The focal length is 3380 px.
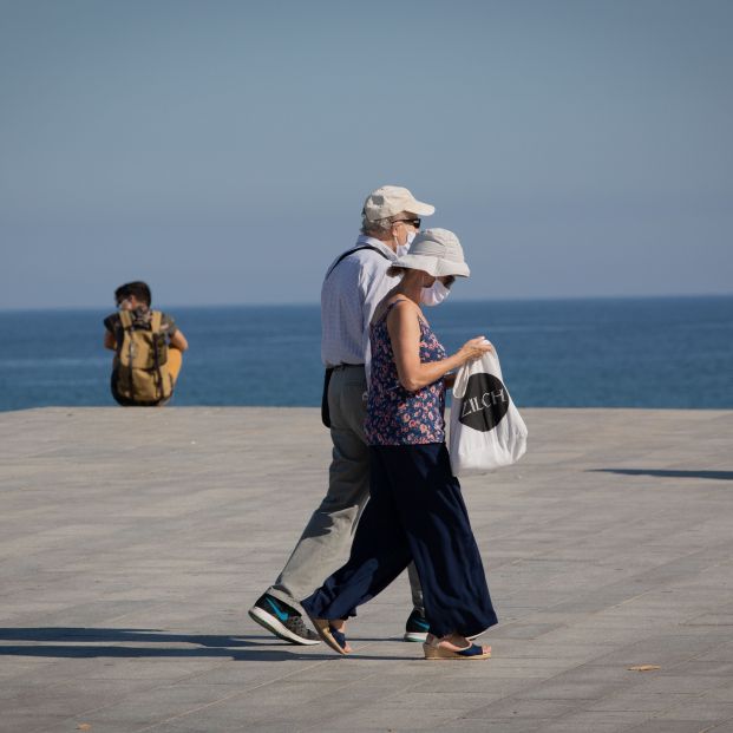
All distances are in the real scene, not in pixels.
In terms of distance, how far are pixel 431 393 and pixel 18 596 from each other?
3.45 meters

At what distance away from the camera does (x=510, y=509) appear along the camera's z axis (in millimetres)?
20237

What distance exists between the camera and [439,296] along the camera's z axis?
1294 cm

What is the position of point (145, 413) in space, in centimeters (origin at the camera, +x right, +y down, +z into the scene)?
(-213, 45, 3257)

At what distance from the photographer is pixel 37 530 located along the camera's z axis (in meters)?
19.3

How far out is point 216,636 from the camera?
1386 centimetres

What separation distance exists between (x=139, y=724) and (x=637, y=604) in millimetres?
3898

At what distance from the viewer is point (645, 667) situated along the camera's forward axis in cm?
1227

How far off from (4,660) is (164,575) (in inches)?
135

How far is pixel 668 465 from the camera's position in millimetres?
23933

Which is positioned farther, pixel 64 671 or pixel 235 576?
pixel 235 576

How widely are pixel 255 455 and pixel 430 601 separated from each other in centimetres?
1338

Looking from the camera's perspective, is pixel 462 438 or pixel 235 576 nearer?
pixel 462 438

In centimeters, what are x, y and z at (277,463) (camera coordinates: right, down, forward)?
(-66, 72, 2509)

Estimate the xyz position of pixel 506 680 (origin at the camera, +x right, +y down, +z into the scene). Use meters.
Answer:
(0.50, 1.13, 12.15)

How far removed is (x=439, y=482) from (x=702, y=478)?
9765 mm

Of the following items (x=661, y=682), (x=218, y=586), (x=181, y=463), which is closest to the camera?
(x=661, y=682)

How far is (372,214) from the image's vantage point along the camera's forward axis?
44.5ft

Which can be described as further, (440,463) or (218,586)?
(218,586)

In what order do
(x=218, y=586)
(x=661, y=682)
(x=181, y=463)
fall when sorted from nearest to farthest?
(x=661, y=682) < (x=218, y=586) < (x=181, y=463)

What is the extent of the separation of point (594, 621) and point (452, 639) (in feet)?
4.28

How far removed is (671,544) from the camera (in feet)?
57.5

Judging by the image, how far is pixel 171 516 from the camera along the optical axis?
20.2 metres
